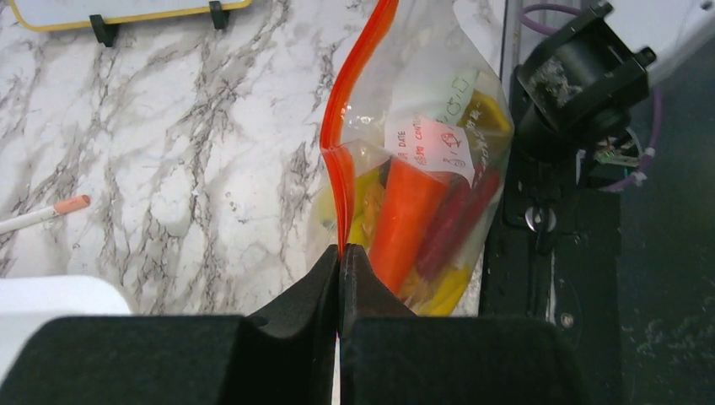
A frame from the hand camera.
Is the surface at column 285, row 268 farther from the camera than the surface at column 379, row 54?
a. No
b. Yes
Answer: b
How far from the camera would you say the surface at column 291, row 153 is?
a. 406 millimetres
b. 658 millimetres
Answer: a
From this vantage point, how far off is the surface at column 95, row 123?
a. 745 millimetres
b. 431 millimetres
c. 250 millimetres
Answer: b
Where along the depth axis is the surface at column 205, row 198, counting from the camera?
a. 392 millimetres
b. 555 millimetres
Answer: a
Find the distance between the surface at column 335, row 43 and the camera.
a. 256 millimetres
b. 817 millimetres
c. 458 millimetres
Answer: c
